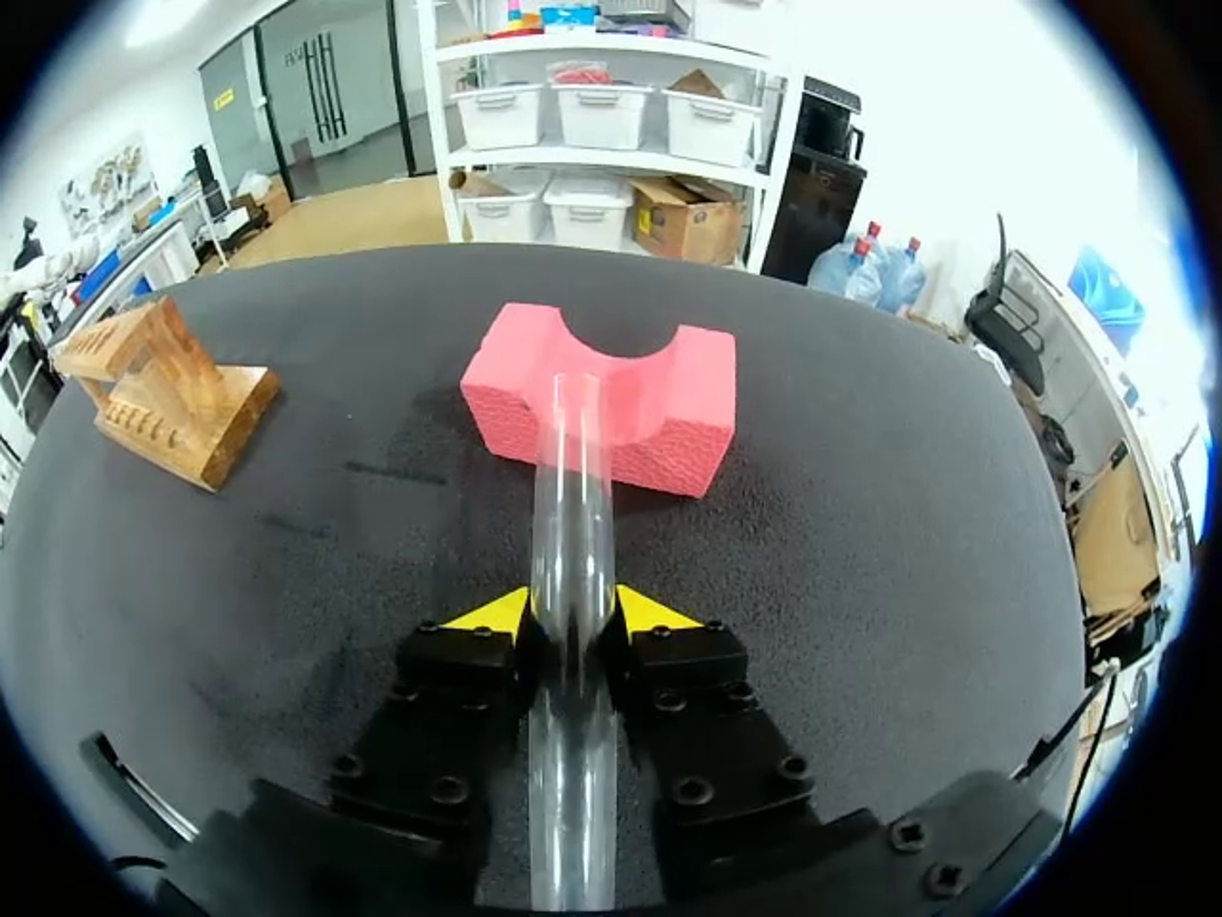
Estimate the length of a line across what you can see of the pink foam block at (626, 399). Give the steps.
True span ≈ 8.0 cm
Endpoints: (466, 371), (733, 419)
Apparent span = √((733 - 466)² + (419 - 371)²) = 271 px
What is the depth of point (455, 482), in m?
0.140
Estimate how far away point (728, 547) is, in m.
0.127
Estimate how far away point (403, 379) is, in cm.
16.9
